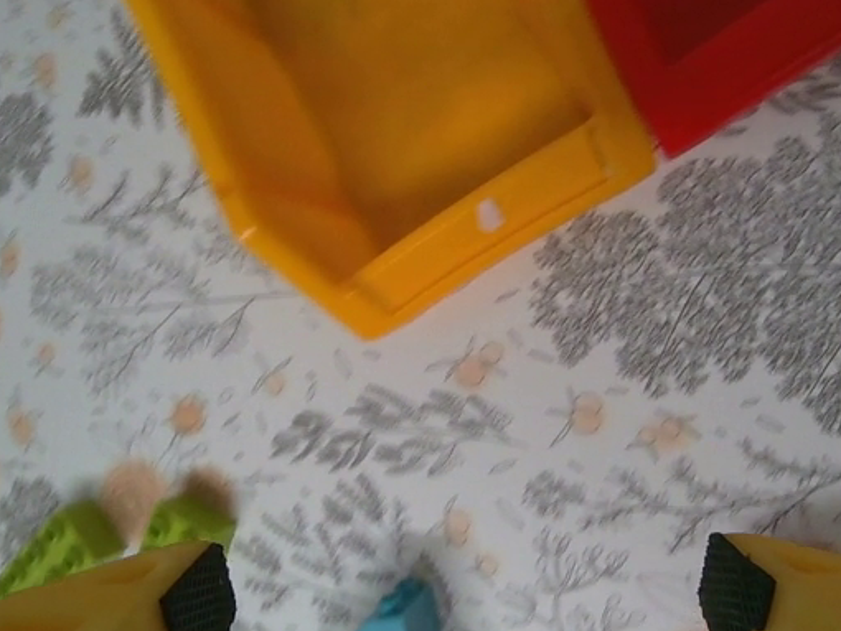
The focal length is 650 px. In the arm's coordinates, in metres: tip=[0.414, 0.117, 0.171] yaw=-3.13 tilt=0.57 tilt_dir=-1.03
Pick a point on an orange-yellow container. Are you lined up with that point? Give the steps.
Orange-yellow container: at (399, 96)
Going straight down, the gripper lands at: (588, 434)
Gap right in the image ≈ -0.070 m
Gap up in the image ≈ 0.135 m
Image right, in the arm's axes = (cos(yaw), sin(yaw)) = (cos(-3.13), sin(-3.13)) = (-1.000, -0.012)
Image up, in the arm's axes = (-sin(yaw), cos(yaw)) = (0.012, -1.000)
Move = gap right * image right + gap up * image up = -0.070 * (-1.000, -0.012) + 0.135 * (0.012, -1.000) = (0.072, -0.134) m
Goal = tip + move = (0.414, 0.117) + (0.072, -0.134) = (0.486, -0.017) m
Length of the move = sqrt(0.072^2 + (-0.134)^2) = 0.152 m
Lined up (within 0.02 m)? 0.152 >= 0.02, so no
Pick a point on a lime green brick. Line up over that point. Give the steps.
Lime green brick: at (78, 537)
Going straight down, the gripper lands at: (588, 434)
Gap right in the image ≈ -0.228 m
Gap up in the image ≈ -0.051 m
Image right, in the arm's axes = (cos(yaw), sin(yaw)) = (cos(-3.13), sin(-3.13)) = (-1.000, -0.012)
Image up, in the arm's axes = (-sin(yaw), cos(yaw)) = (0.012, -1.000)
Move = gap right * image right + gap up * image up = -0.228 * (-1.000, -0.012) + (-0.051) * (0.012, -1.000) = (0.227, 0.054) m
Goal = tip + move = (0.414, 0.117) + (0.227, 0.054) = (0.641, 0.171) m
Length of the move = sqrt(0.227^2 + 0.054^2) = 0.233 m
Already lined up (within 0.02 m)? 0.233 >= 0.02, so no
